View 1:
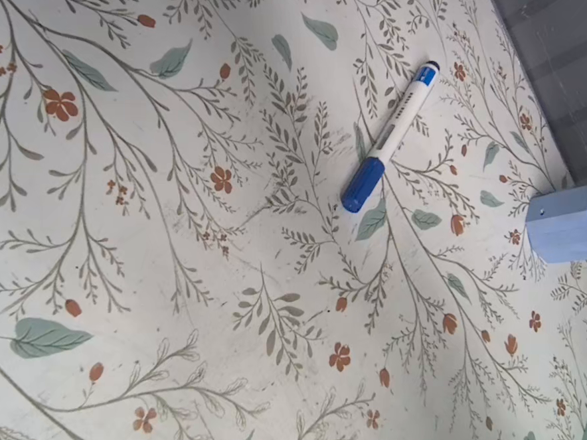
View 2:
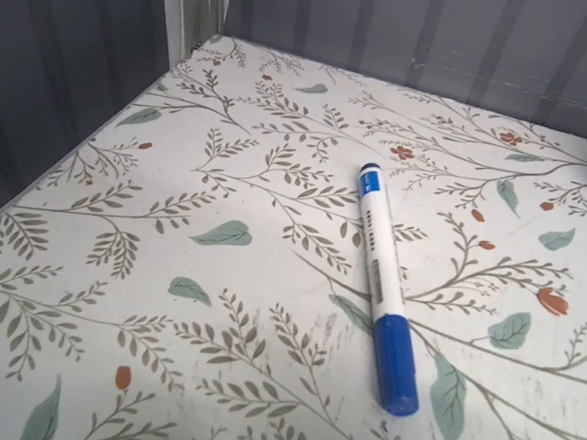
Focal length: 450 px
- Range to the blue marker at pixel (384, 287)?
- about 21.0 cm
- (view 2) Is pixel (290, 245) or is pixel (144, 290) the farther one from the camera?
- pixel (290, 245)
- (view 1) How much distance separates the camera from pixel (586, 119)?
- about 47.6 cm
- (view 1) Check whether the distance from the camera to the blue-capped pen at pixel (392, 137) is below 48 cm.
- yes
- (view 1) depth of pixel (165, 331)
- about 22.7 cm
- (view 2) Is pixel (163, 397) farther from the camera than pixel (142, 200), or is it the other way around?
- pixel (142, 200)
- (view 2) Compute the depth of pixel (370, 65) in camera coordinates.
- about 43.0 cm
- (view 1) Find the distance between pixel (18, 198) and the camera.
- about 20.3 cm
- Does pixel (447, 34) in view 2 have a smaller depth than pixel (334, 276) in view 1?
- no
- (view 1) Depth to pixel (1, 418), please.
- about 18.4 cm
